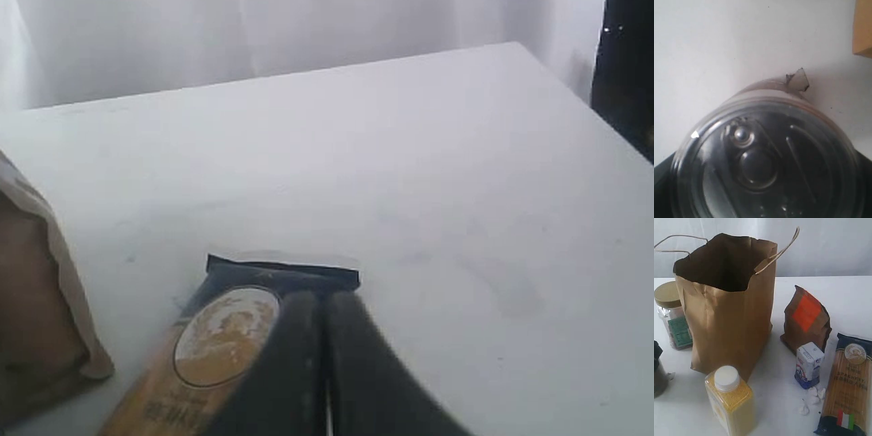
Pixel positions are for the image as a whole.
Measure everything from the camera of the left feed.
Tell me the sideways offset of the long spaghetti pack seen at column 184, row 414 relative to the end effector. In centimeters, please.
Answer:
5.9 centimeters to the left
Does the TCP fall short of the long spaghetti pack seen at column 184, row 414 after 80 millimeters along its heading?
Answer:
yes
